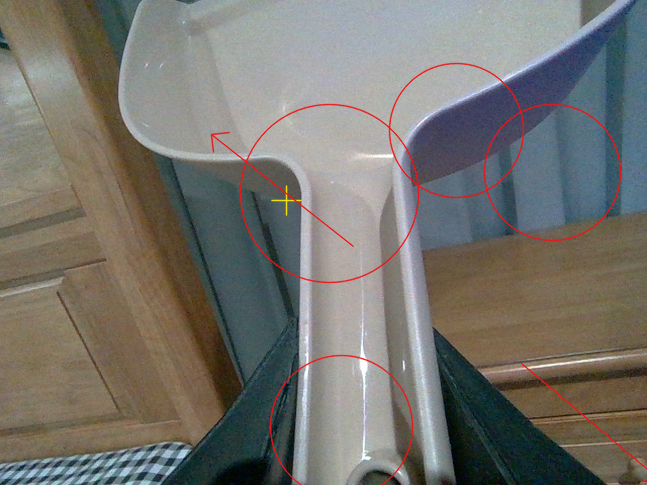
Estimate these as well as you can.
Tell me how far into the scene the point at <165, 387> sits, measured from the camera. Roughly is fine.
around 19 inches
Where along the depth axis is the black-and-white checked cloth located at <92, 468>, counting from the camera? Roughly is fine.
around 20 inches
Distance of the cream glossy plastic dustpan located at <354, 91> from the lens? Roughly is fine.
around 8 inches
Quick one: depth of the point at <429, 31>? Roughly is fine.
around 7 inches
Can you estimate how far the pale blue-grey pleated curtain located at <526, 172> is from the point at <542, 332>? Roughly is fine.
around 15 inches
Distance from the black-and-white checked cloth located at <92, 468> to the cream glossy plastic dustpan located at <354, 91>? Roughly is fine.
around 22 inches
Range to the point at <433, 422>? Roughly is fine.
around 3 inches
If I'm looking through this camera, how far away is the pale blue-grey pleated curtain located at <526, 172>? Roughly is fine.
around 31 inches
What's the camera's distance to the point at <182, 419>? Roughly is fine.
around 19 inches
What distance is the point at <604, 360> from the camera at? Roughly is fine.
around 18 inches
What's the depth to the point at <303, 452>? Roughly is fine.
around 3 inches
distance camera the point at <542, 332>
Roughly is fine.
around 20 inches
